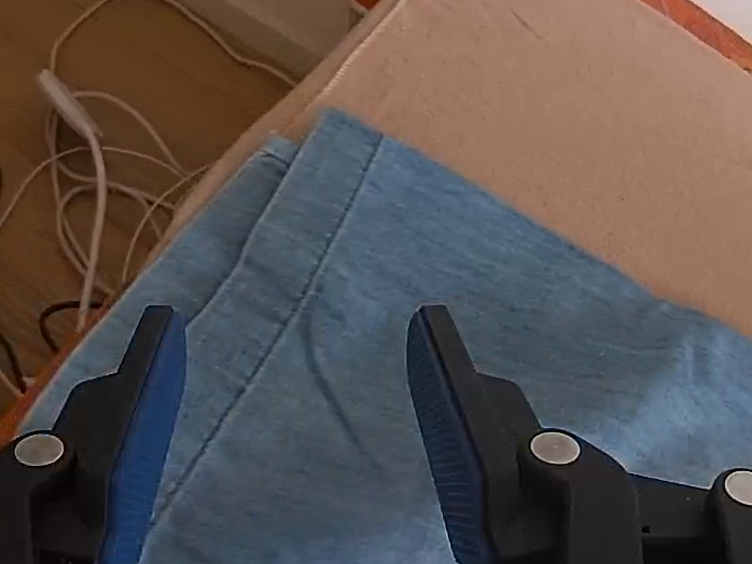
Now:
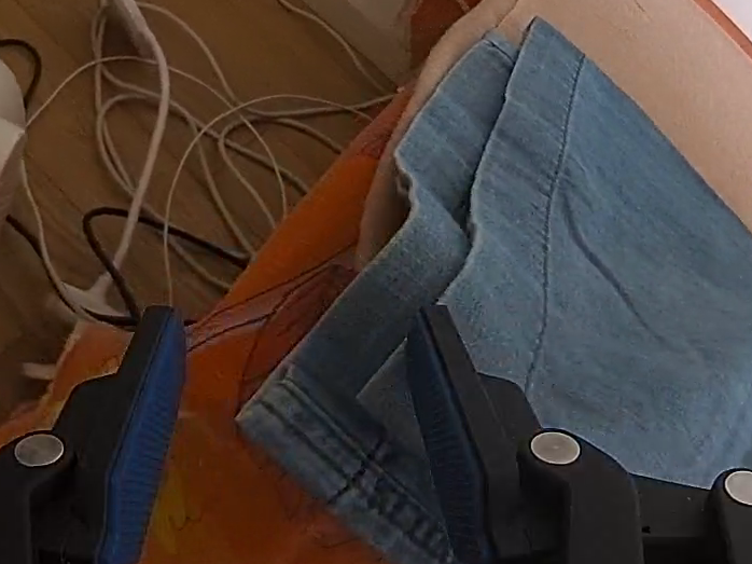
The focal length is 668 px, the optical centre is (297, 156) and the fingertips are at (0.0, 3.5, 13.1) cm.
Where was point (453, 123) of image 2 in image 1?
[191, 262]
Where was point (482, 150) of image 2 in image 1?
[217, 290]
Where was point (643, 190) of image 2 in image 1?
[448, 273]
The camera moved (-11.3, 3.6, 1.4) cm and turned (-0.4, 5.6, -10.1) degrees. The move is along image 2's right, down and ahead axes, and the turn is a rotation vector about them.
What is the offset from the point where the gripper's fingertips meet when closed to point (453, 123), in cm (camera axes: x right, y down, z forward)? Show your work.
Same point in image 1: (191, 262)
Lens distortion: small
Without the rotation = (191, 262) rotated by (0.4, -5.6, 10.1) degrees = (106, 233)
Shift in x = 106 − 453 = -347 px
Pixels from centre = 106 − 297 = -191 px
Depth = (focal length × move right − pixels from centre × move ahead) ÷ shift = (668 × (-11.3) − (-191) × 1.4) ÷ (-347) = (-7548.4 − (-267.4)) ÷ (-347) = -7281 ÷ (-347) = 21.0 cm
Right of the camera = (x − centre x) × depth ÷ focal length = (453 − 297) × 21.0 ÷ 668 = 4.9 cm
Down from the camera = (y − centre y) × depth ÷ focal length = (123 − 156) × 21.0 ÷ 668 = -1.0 cm
Offset = (right, down, depth) − fingertips = (4.9, -1.0, 21.0) − (0.0, 3.5, 13.1) = (4.9, -4.5, 7.9) cm
If I closed now, would that point be between the fingertips? no
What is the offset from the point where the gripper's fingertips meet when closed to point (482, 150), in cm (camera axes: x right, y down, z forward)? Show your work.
Same point in image 1: (217, 290)
Lens distortion: small
Without the rotation = (217, 290) rotated by (0.4, -5.6, 10.1) degrees = (128, 265)
Shift in x = 128 − 482 = -354 px
Pixels from centre = 128 − 297 = -169 px
Depth = (focal length × move right − pixels from centre × move ahead) ÷ shift = (668 × (-11.3) − (-169) × 1.4) ÷ (-354) = (-7548.4 − (-236.6)) ÷ (-354) = -7311.8 ÷ (-354) = 20.7 cm
Right of the camera = (x − centre x) × depth ÷ focal length = (482 − 297) × 20.7 ÷ 668 = 5.7 cm
Down from the camera = (y − centre y) × depth ÷ focal length = (150 − 156) × 20.7 ÷ 668 = -0.2 cm
Offset = (right, down, depth) − fingertips = (5.7, -0.2, 20.7) − (0.0, 3.5, 13.1) = (5.7, -3.7, 7.6) cm
If I closed now, would that point be between the fingertips? no
